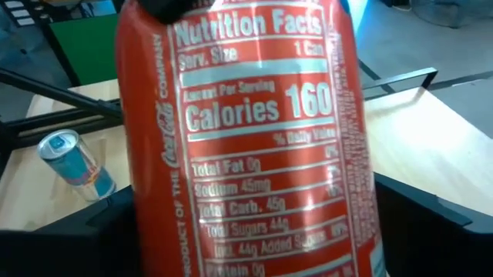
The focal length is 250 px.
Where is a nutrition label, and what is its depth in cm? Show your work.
Location: (273, 202)
Opposite edges: (181, 144), (340, 135)
Apparent size = sqrt((340 - 181)**2 + (144 - 135)**2) = 159 px
True size ~ 3.6 cm
Distance = focal length * true size / apparent size = 250 * 3.6 / 159 = 5.7 cm
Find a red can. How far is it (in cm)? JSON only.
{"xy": [242, 96], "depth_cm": 5.3}
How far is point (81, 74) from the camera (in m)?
1.443
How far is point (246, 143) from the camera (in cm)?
5.4
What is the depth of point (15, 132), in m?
0.525
